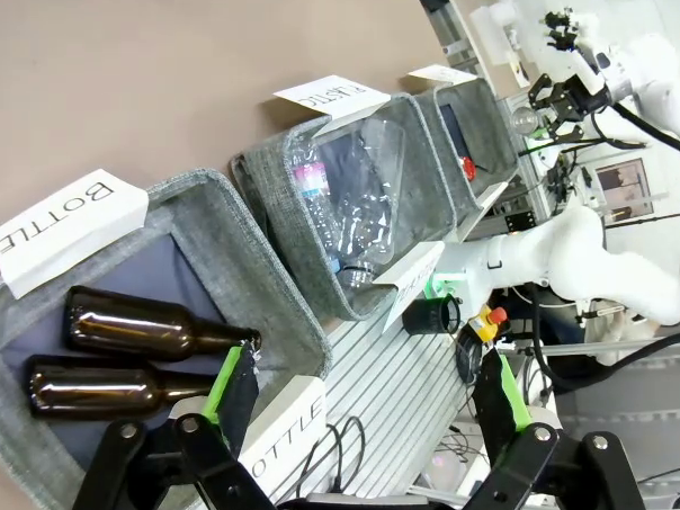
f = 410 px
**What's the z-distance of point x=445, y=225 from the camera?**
612 mm.

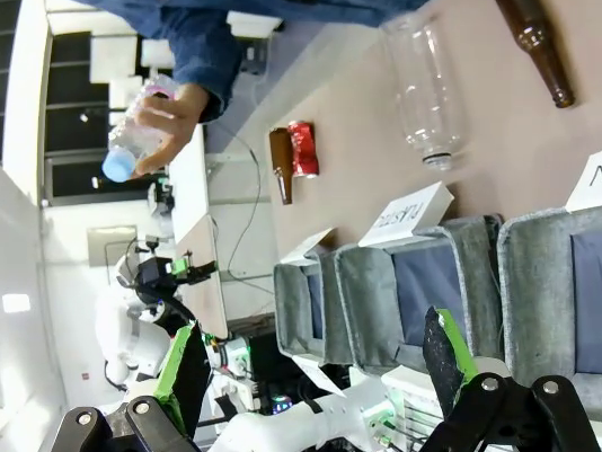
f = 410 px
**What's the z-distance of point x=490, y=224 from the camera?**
489 mm.

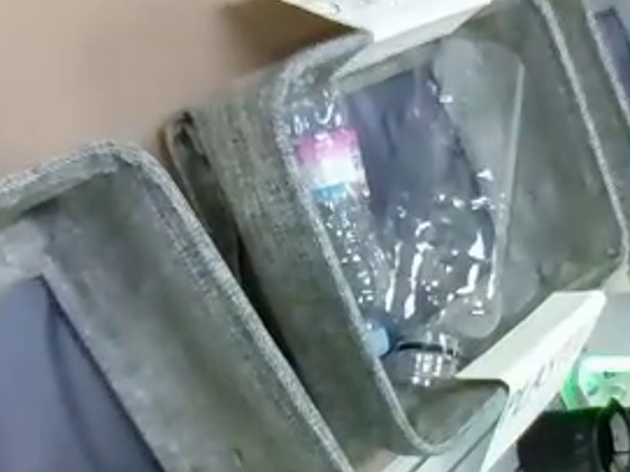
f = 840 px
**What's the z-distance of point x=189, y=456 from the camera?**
417 mm.

